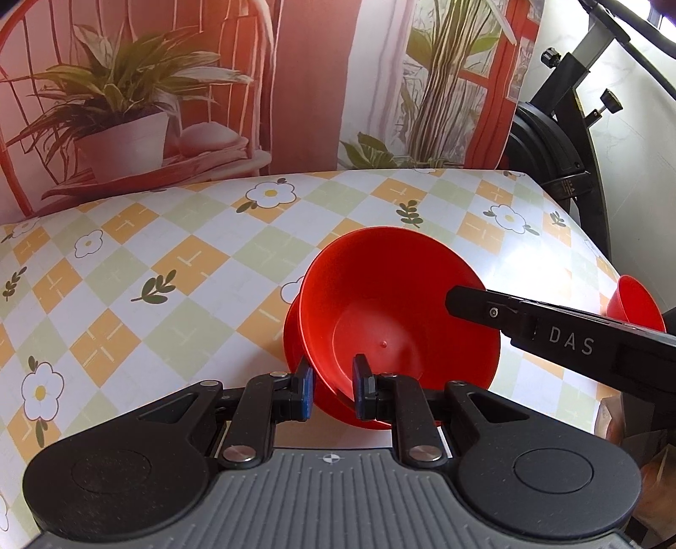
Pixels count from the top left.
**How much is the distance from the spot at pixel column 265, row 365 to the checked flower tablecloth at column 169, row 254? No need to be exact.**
Around 15 cm

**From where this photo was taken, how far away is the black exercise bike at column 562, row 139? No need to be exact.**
Around 52 cm

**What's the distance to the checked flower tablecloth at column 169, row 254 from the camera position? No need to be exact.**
Around 28 cm

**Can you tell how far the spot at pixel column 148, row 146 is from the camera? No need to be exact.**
Around 36 cm

